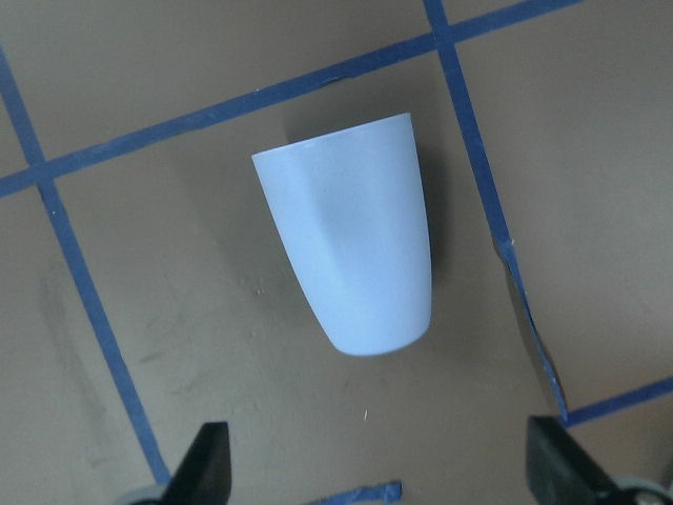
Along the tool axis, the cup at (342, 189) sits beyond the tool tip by 6.4 centimetres.
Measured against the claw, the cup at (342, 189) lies left.
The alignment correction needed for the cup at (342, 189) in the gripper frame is 1.1 centimetres left and 8.0 centimetres up.
